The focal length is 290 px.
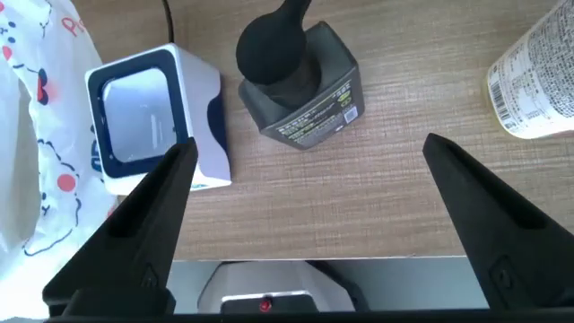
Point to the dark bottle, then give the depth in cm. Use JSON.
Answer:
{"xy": [301, 81], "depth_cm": 13.3}

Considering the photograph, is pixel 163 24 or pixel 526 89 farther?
pixel 163 24

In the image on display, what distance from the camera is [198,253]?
28.2 cm

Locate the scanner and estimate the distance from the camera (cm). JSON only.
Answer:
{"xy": [152, 117], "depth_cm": 24.8}

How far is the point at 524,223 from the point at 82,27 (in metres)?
0.38

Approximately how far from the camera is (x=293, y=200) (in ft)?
0.86

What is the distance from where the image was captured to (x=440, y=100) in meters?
0.23

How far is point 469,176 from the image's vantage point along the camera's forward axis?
0.10 m

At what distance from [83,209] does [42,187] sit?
0.04 m

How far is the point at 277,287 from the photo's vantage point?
0.78 m

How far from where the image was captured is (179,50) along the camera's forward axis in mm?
230

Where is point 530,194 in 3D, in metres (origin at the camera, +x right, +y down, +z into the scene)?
(0.179, 0.025, 0.214)

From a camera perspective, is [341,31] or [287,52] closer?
[287,52]

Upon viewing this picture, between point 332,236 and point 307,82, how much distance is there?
0.509 feet

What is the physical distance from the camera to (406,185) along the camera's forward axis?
0.775ft

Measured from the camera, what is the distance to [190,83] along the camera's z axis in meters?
0.24

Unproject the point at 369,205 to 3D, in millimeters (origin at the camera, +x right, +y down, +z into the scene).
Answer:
(69, 37, 244)

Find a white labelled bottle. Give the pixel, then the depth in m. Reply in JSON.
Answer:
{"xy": [533, 81], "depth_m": 0.154}

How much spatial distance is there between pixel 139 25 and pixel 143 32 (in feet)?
0.04

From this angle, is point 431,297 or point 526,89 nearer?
point 526,89
